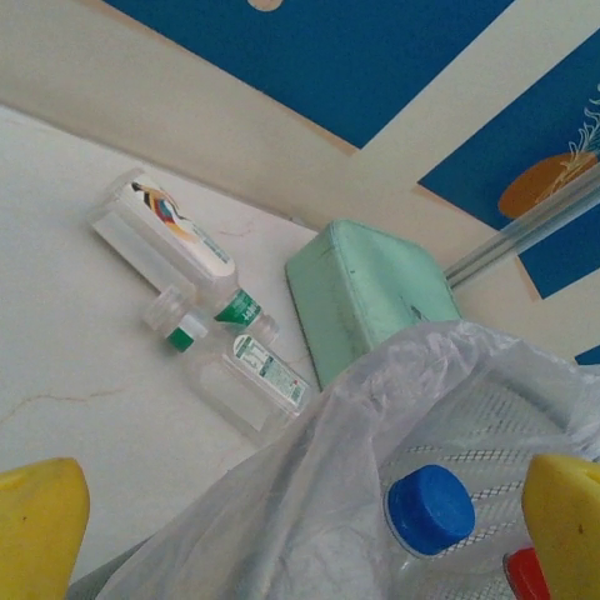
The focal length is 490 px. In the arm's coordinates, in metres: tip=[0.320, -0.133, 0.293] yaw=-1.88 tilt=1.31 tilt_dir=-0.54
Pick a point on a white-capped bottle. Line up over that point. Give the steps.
White-capped bottle: pixel (233, 369)
Going straight down, the gripper lands: below the image
Gap right in the image: about 0.109 m
Gap up in the image: about 0.204 m
Image right, in the arm's axes = (cos(yaw), sin(yaw)) = (cos(-1.88), sin(-1.88)) = (-0.304, -0.953)
Image up, in the arm's axes = (-sin(yaw), cos(yaw)) = (0.953, -0.304)
Move = gap right * image right + gap up * image up = 0.109 * (-0.304, -0.953) + 0.204 * (0.953, -0.304) = (0.161, -0.166) m
Target = tip + move = (0.320, -0.133) + (0.161, -0.166) = (0.481, -0.299) m
Length of the move = sqrt(0.161^2 + (-0.166)^2) = 0.231 m
Lined up to begin with (within 0.02 m)? 0.231 >= 0.02, so no
